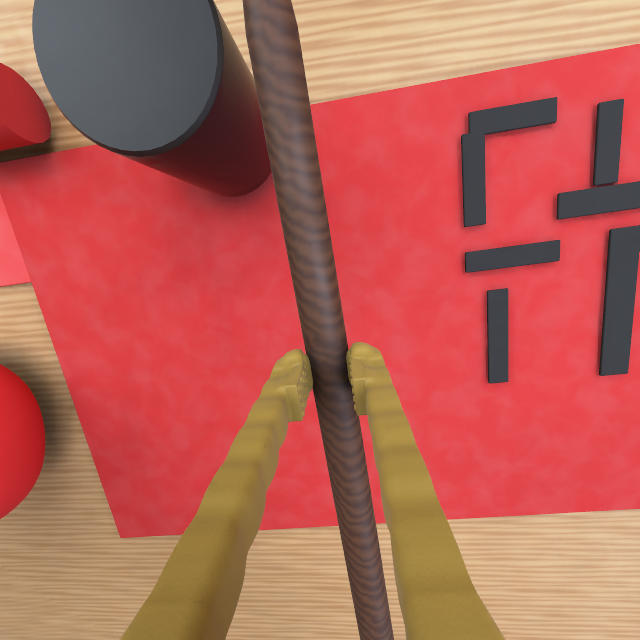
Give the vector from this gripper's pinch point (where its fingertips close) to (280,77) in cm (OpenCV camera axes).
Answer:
(-2.2, -13.3, -3.7)

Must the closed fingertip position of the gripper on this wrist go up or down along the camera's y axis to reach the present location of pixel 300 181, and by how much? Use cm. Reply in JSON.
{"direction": "up", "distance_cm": 9.2}

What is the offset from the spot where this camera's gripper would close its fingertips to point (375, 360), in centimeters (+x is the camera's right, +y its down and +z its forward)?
(2.2, -0.7, -1.8)

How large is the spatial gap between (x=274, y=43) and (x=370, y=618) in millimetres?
325

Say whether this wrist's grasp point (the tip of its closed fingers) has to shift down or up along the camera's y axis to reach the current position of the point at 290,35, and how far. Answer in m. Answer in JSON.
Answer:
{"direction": "up", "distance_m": 0.150}

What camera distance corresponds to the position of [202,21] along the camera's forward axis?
8.56 inches

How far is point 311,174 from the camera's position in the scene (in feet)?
0.476

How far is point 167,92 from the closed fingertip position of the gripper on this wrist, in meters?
0.236

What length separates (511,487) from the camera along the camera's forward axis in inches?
21.18

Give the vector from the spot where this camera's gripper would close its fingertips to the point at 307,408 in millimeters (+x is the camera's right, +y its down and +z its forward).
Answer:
(-27, 124, 356)

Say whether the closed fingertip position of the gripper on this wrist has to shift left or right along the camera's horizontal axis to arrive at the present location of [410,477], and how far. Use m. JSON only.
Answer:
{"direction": "right", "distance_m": 0.017}

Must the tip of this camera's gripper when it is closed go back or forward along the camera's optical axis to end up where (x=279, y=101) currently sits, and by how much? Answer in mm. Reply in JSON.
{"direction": "back", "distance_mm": 35}

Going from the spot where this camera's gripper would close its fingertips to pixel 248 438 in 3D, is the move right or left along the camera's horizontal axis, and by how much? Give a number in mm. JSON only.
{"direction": "left", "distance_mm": 29}

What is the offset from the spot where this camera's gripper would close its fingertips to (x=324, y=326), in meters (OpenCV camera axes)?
(-0.003, -0.024, -0.012)

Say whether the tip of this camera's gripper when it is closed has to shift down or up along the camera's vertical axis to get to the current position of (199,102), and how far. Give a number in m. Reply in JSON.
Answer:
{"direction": "up", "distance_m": 0.189}

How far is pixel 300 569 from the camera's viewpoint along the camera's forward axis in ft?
2.034

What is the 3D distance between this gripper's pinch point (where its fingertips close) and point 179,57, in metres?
0.248

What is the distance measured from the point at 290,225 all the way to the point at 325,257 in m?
0.023

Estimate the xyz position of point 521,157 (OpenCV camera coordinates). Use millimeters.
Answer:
(273, -220, 418)
